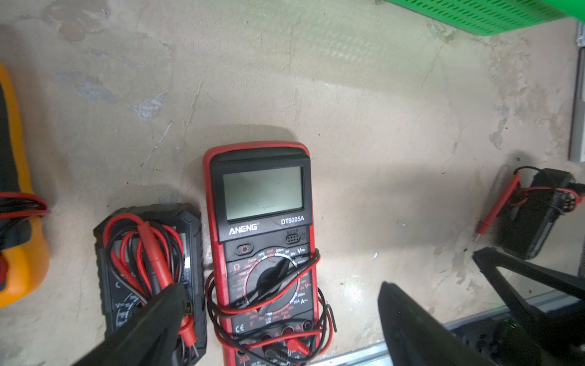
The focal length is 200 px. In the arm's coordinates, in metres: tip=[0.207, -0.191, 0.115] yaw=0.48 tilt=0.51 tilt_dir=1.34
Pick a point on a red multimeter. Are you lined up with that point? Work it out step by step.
Red multimeter: at (262, 237)
Where the gripper would land: (253, 239)
Error right in the image ≈ 0.006 m
Error up in the image ≈ 0.001 m
Image right, in the arm's axes = (cos(yaw), sin(yaw)) = (cos(0.48), sin(0.48)) = (0.887, 0.462)
Image up, in the arm's axes = (-sin(yaw), cos(yaw)) = (-0.462, 0.887)
Move = error right × image right + error up × image up = 0.006 × (0.887, 0.462) + 0.001 × (-0.462, 0.887) = (0.005, 0.004) m
Target = tip + move = (0.207, -0.191) + (0.005, 0.004) = (0.212, -0.187) m
Distance to move = √(0.005² + 0.004²) = 0.006 m
Lined up (within 0.02 m)? 0.006 < 0.02, so yes
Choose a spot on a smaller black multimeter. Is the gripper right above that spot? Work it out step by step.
Smaller black multimeter: at (149, 270)
Where the gripper would land: (253, 239)
Error right in the image ≈ -0.069 m
Error up in the image ≈ -0.008 m
Image right, in the arm's axes = (cos(yaw), sin(yaw)) = (cos(0.48), sin(0.48)) = (0.887, 0.462)
Image up, in the arm's axes = (-sin(yaw), cos(yaw)) = (-0.462, 0.887)
Move = error right × image right + error up × image up = -0.069 × (0.887, 0.462) + (-0.008) × (-0.462, 0.887) = (-0.058, -0.039) m
Target = tip + move = (0.207, -0.191) + (-0.058, -0.039) = (0.149, -0.230) m
Distance to move = √((-0.058)² + (-0.039)²) = 0.070 m
Lined up (within 0.02 m)? 0.070 ≥ 0.02, so no
